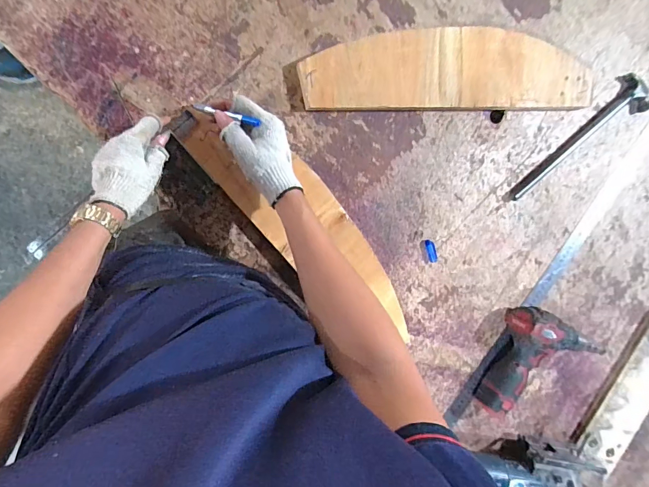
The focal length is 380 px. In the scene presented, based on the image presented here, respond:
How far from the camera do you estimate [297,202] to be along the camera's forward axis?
0.470 metres

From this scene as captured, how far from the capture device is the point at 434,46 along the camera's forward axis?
60.4cm

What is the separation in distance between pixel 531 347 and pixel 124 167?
2.226ft

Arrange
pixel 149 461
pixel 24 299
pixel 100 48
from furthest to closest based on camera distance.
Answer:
pixel 100 48 > pixel 24 299 > pixel 149 461

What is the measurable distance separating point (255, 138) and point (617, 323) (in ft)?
2.390

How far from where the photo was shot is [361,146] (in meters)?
0.615

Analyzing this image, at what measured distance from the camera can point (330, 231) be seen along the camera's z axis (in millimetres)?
591

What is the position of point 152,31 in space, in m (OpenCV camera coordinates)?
(-0.245, -0.300, 0.516)

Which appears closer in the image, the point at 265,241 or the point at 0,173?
the point at 265,241

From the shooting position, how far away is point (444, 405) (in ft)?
2.241

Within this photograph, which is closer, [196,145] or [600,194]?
[196,145]

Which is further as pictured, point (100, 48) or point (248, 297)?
point (100, 48)

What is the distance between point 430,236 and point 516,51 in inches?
12.62

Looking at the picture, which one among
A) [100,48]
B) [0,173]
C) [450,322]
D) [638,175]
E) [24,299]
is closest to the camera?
[24,299]

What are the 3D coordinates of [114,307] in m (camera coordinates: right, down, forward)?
(-0.207, 0.063, 0.355)

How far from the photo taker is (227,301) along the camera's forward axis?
1.204 feet

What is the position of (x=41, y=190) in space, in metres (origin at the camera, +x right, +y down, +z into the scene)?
(-0.881, -0.165, 1.097)

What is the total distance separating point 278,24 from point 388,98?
0.198 m

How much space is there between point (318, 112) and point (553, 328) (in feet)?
1.668

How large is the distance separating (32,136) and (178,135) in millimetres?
899

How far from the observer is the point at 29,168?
1.091 m

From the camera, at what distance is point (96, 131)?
51.2 centimetres

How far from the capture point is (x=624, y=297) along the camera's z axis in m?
0.749
